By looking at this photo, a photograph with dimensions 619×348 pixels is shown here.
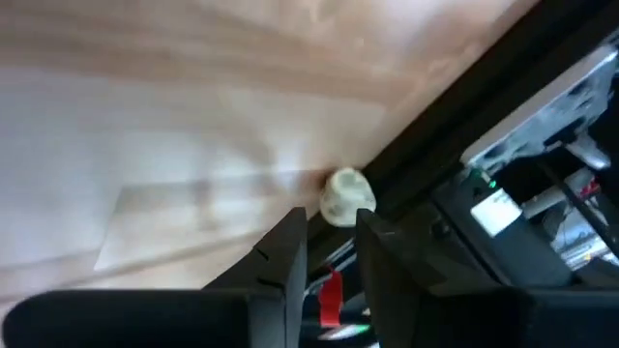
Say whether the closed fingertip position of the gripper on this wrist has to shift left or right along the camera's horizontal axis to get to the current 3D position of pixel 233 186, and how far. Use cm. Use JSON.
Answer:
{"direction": "left", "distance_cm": 3.2}

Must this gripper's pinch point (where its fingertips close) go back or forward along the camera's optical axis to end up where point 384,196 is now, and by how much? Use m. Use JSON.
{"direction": "forward", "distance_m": 0.026}

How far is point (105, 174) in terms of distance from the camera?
61 millimetres

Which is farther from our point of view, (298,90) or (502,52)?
(502,52)

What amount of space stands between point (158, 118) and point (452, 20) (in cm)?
7.1

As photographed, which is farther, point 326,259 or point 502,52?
point 326,259

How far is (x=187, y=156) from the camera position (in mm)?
69

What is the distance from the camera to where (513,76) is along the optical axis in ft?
0.328

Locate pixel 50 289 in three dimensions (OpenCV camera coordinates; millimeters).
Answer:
(-73, 34, 89)

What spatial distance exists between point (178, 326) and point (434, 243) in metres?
0.110

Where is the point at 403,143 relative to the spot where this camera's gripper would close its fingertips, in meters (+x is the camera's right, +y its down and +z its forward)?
(0.029, -0.030, 0.018)

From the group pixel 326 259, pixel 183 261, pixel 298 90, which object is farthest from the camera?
pixel 326 259

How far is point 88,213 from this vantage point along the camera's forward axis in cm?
6.8

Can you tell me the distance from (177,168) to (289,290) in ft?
0.120

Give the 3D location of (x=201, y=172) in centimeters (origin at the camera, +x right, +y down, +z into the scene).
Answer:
(-2.6, 0.0, 7.7)

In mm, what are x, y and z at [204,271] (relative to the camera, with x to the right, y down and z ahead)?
(-48, 47, 147)

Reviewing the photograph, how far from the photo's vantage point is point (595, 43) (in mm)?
86

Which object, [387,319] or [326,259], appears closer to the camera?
[387,319]

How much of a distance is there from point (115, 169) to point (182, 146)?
0.013m

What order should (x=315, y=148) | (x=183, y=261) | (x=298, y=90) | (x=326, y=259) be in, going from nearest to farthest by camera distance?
(x=298, y=90) < (x=315, y=148) < (x=183, y=261) < (x=326, y=259)

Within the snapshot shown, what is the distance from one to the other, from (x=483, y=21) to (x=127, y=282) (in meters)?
0.142

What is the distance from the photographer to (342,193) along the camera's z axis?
0.121m

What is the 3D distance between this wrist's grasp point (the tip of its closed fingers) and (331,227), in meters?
0.048

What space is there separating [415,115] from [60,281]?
126mm

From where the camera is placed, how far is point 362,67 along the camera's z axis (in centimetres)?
7.4

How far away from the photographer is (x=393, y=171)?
0.432 feet

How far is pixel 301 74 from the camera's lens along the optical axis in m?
0.065
